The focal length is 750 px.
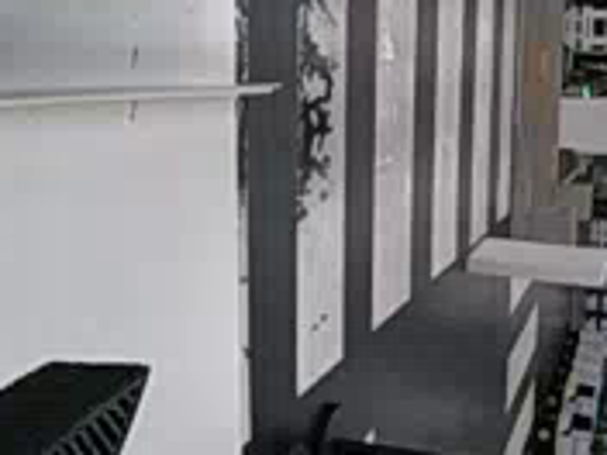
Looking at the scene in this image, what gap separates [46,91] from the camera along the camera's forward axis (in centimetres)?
49.3

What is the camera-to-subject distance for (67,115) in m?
0.495

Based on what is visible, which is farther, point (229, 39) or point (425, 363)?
point (425, 363)

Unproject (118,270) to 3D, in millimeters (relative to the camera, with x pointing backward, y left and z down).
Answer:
(-554, 127, 29)

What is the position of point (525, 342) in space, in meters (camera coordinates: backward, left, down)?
(-7.846, -2.389, 1.240)

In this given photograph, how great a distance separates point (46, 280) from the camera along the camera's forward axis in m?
0.494

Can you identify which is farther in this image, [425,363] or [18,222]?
[425,363]

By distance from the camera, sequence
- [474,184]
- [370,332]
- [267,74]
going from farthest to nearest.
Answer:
1. [474,184]
2. [370,332]
3. [267,74]

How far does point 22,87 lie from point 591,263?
4.861 meters

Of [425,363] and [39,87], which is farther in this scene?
[425,363]

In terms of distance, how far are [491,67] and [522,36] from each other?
135.6 cm

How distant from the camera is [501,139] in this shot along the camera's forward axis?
227.55 inches

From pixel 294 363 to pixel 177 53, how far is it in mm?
2121

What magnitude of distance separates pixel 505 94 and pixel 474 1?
1.351 meters

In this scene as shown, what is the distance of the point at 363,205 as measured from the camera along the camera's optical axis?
121.56 inches

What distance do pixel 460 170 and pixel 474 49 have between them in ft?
2.637

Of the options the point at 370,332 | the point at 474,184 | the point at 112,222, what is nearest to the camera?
the point at 112,222

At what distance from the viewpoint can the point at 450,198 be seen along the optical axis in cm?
438.2

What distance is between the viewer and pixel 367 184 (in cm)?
312.4

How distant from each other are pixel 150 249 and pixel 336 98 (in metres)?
2.238

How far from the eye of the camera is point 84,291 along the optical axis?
0.526 m

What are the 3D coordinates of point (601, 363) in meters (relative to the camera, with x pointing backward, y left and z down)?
(-10.990, -4.538, 2.085)

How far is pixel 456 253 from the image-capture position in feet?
15.326
